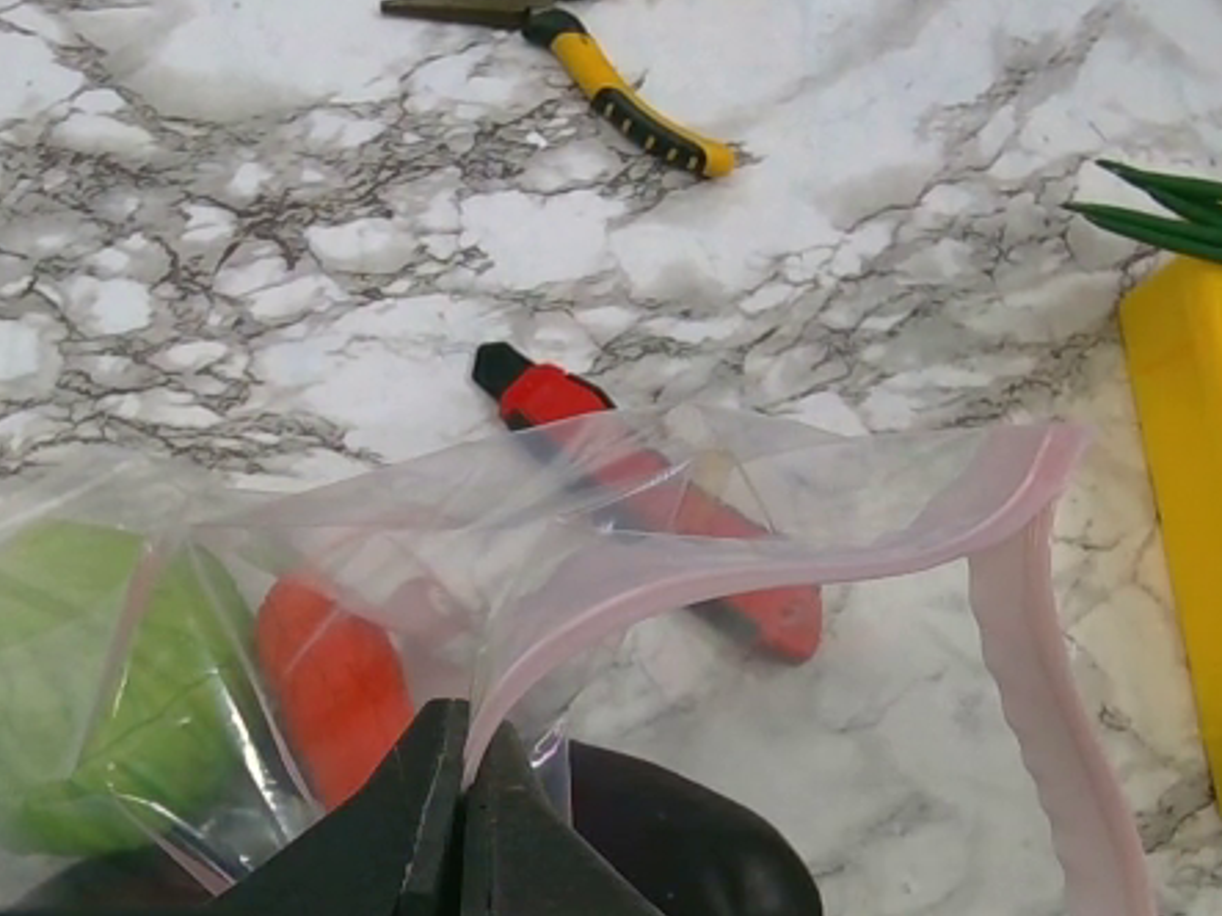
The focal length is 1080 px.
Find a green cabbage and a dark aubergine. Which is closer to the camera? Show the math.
Green cabbage: at (75, 693), depth ~ 28.0 cm
Dark aubergine: at (696, 831), depth ~ 23.3 cm
Depths: 23.3 < 28.0
Closer: dark aubergine
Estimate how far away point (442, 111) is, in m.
0.416
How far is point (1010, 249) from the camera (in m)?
0.446
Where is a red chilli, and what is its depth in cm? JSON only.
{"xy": [337, 685], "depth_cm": 28.1}
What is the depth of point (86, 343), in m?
0.377
